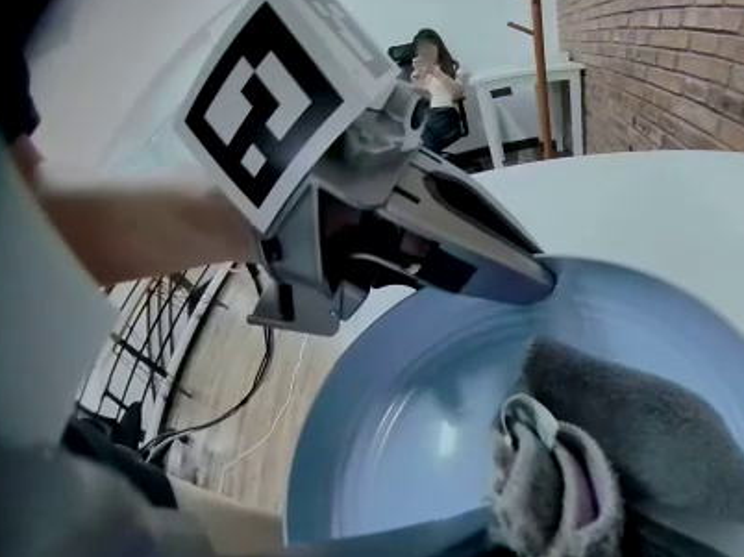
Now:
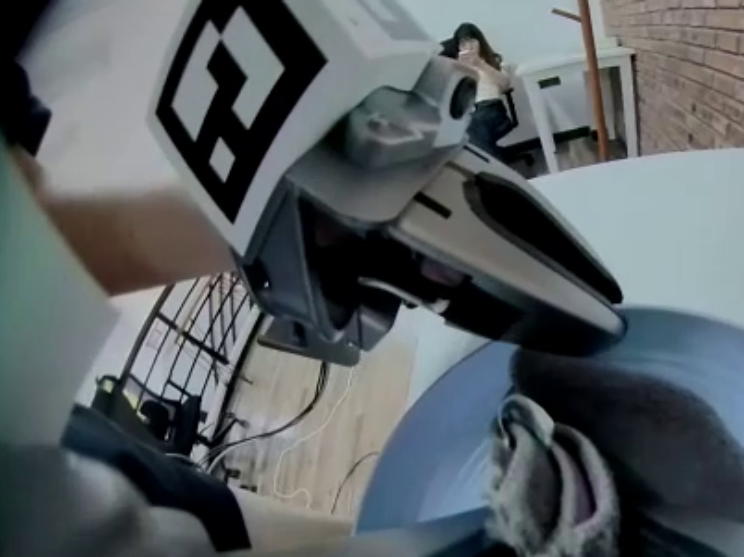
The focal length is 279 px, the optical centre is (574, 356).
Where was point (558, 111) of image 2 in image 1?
[509, 121]
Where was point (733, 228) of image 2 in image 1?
[643, 212]
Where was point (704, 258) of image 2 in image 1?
[615, 234]
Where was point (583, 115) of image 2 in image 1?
[533, 126]
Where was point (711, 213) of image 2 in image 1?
[625, 201]
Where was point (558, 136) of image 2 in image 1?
[507, 145]
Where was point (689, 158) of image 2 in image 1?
[620, 158]
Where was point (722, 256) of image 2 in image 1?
[631, 232]
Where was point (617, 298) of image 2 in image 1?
[535, 253]
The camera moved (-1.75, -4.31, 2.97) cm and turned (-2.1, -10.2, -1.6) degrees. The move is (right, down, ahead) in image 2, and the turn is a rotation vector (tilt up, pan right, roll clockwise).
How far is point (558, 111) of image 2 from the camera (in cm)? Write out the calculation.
Match in image 1: (509, 121)
Lens distortion: too large to triangulate
Depth ≈ 185.3 cm
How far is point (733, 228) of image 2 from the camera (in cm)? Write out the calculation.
Match in image 1: (643, 212)
Lens distortion: too large to triangulate
Depth ≈ 20.6 cm
